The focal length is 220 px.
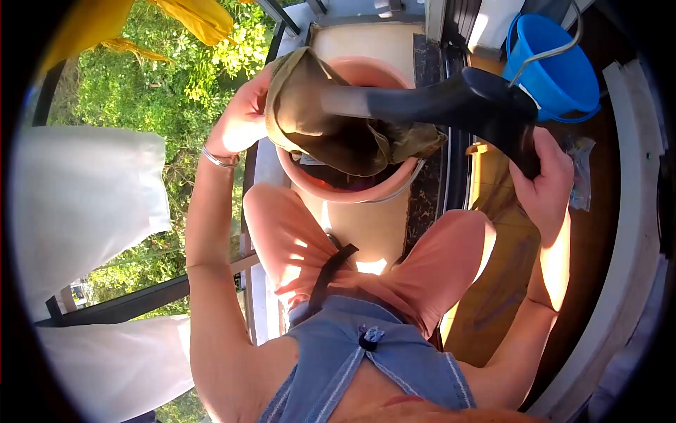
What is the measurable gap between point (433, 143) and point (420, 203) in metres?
0.343

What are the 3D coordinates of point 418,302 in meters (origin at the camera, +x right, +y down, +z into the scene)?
(0.160, 0.208, 0.408)

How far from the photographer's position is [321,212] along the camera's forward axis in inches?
30.48

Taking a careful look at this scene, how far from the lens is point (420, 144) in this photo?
14.27 inches

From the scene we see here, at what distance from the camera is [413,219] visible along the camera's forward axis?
680 millimetres

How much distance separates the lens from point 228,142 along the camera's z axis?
19.7 cm

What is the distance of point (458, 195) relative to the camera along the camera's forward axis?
2.010ft

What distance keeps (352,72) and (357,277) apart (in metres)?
0.444

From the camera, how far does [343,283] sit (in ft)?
1.455

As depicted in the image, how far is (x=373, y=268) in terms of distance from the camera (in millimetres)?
724

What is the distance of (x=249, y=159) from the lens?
24.29 inches

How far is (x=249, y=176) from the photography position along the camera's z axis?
0.628 m

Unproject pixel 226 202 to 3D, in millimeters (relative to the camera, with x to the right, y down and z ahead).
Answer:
(-149, -3, 248)

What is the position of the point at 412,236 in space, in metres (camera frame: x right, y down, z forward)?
(0.227, 0.104, 0.682)

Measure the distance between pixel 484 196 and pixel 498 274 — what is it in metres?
0.297

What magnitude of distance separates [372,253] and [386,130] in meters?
0.486
